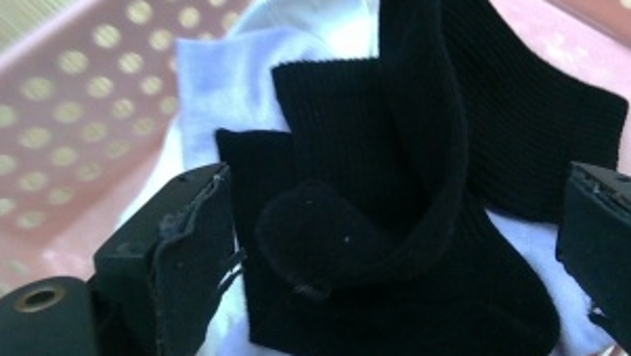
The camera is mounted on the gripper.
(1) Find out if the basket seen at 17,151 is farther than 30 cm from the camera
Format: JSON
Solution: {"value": false}
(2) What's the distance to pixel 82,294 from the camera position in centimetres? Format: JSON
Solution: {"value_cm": 6.6}
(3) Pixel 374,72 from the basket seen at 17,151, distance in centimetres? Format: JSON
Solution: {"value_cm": 14.4}
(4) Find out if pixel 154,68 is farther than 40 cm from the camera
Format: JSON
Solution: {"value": false}
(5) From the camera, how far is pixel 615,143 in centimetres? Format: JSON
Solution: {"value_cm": 18.0}
